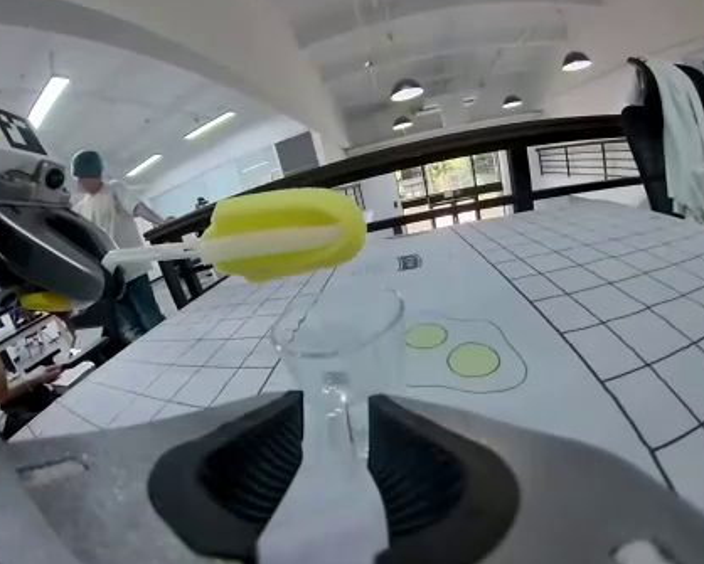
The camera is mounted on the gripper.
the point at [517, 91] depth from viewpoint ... 4.21 m.
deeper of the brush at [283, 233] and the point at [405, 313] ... The point at [405, 313].
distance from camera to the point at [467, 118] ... 4.97 m.
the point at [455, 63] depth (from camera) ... 3.78 m.
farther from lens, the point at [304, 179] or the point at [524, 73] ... The point at [524, 73].
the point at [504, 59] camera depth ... 3.57 m.
